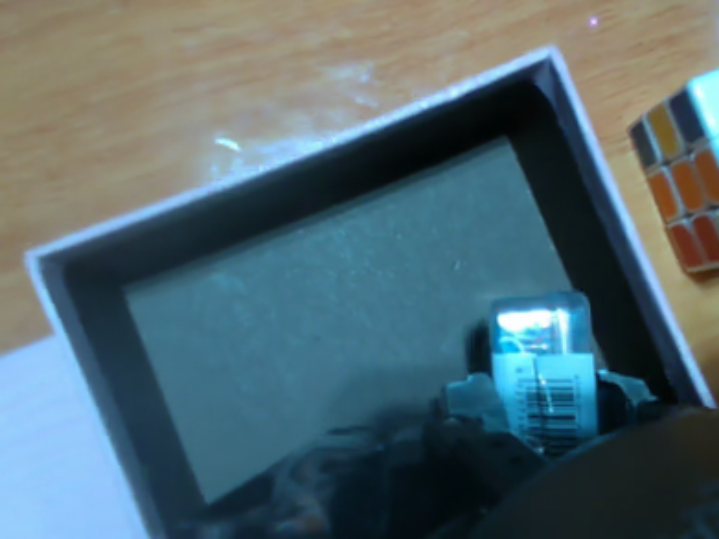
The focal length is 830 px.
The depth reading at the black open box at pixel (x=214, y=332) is 28cm.
